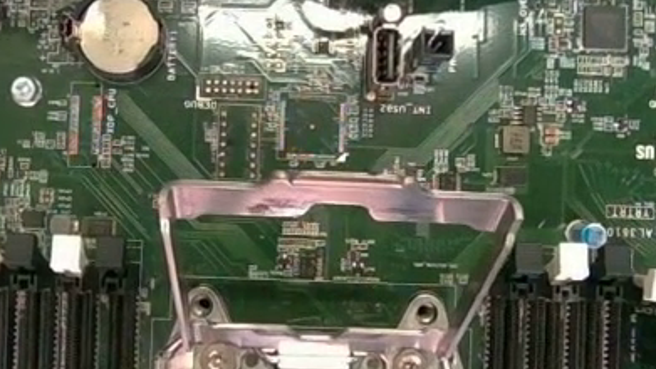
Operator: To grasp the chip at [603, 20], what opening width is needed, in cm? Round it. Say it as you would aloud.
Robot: One centimetre.
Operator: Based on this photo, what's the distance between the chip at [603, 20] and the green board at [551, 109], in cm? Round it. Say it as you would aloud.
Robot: Three centimetres.
